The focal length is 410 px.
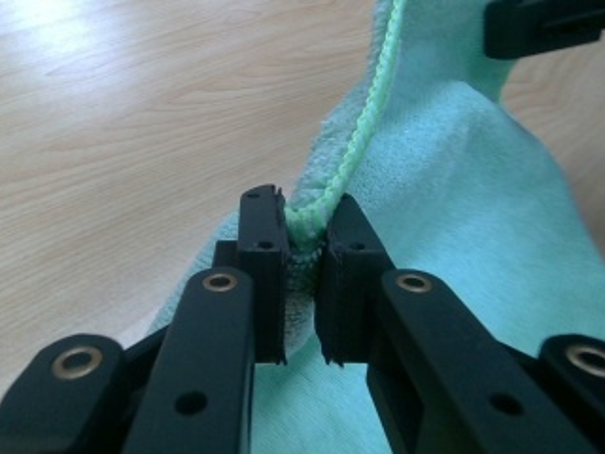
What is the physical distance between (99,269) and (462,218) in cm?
18.0

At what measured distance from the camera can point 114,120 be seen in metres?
0.218

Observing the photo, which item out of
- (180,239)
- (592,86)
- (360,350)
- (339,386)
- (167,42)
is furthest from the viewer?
(592,86)

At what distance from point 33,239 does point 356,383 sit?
0.504ft

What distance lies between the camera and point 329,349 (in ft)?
0.285

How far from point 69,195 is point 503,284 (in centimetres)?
21.8

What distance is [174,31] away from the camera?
0.881 feet

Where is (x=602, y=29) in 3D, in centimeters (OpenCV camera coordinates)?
(11.2, -7.4, 16.4)

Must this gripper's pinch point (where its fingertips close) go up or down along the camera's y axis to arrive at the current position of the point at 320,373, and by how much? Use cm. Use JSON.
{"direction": "down", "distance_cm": 5.2}

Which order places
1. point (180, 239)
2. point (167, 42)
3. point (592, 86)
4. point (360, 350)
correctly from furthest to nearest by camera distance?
point (592, 86) > point (167, 42) > point (180, 239) > point (360, 350)

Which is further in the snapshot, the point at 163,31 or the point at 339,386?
the point at 163,31

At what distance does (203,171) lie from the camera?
0.696ft

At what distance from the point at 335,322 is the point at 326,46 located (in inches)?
10.08

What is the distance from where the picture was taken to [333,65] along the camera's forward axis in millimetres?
283

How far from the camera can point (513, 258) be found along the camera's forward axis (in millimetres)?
221

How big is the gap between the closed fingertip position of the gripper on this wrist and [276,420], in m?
0.078

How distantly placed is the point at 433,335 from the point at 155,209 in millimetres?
162

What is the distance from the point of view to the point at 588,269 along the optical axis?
0.761 feet

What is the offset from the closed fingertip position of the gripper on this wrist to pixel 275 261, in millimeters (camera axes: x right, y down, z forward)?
(-6, 0, -32)

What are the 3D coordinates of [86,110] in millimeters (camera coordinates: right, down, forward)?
(-121, -65, 217)

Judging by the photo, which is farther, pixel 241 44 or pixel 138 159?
pixel 241 44

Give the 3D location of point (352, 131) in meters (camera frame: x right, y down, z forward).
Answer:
(0.013, -0.026, 0.113)

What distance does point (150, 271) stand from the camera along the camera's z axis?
0.582 feet

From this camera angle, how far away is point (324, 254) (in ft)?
0.303

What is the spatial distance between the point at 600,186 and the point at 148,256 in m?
0.274

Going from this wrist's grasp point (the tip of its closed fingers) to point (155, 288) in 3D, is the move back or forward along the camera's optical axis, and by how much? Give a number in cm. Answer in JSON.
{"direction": "forward", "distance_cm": 6.1}

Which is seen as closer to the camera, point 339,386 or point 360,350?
point 360,350
